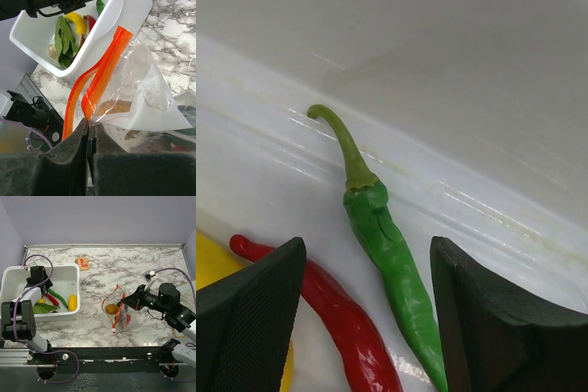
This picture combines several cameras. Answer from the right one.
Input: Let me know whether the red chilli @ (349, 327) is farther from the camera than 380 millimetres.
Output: no
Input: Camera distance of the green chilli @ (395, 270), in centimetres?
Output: About 18.3 centimetres from the camera.
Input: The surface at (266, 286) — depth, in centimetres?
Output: I'd estimate 9.7 centimetres.
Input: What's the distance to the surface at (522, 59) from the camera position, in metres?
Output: That's 0.213 metres.
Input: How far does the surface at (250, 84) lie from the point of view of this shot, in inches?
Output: Depth: 7.3 inches.
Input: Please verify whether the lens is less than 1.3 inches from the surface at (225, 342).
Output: no
